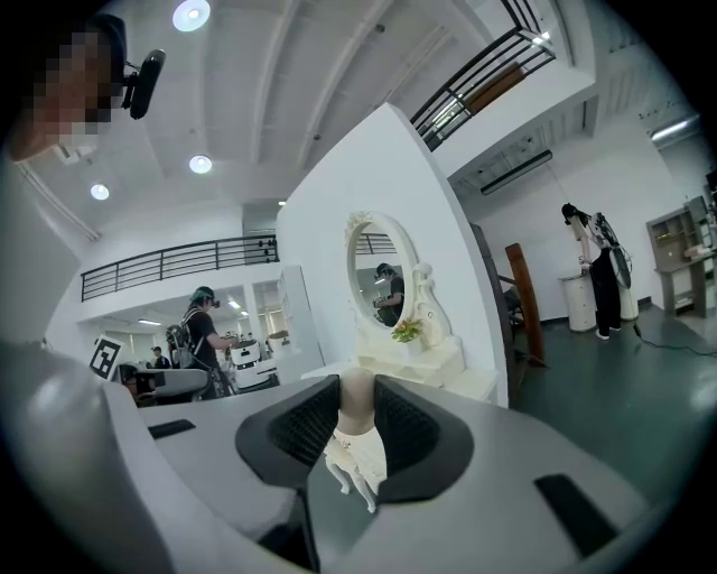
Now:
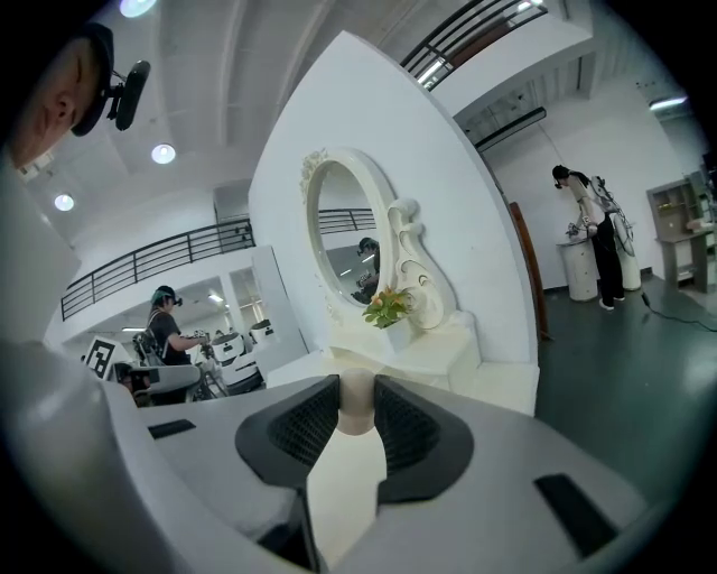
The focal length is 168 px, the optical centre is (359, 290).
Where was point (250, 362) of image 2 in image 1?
[271, 368]
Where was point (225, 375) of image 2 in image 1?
[240, 378]
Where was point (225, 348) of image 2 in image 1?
[243, 352]
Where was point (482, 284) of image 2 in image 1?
[465, 319]
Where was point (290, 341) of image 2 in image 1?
[310, 352]
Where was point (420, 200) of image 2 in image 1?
[432, 261]
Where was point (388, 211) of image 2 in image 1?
[412, 271]
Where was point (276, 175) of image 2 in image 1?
[314, 209]
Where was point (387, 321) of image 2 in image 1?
[406, 338]
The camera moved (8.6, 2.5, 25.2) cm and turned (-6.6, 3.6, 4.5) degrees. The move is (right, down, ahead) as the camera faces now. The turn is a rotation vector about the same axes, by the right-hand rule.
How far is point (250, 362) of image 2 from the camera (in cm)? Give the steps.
In image 1: (271, 368)
Lens distortion: too large to triangulate
Depth by eye ~ 164.2 cm
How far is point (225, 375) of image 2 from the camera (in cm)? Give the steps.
In image 1: (240, 378)
Lens distortion: too large to triangulate
Depth by eye ~ 224.0 cm
